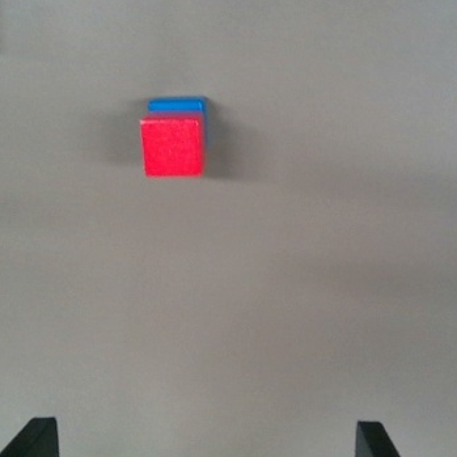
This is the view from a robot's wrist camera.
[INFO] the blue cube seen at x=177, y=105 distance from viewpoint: 18.2 inches
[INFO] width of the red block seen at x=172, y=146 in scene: 2.0 inches
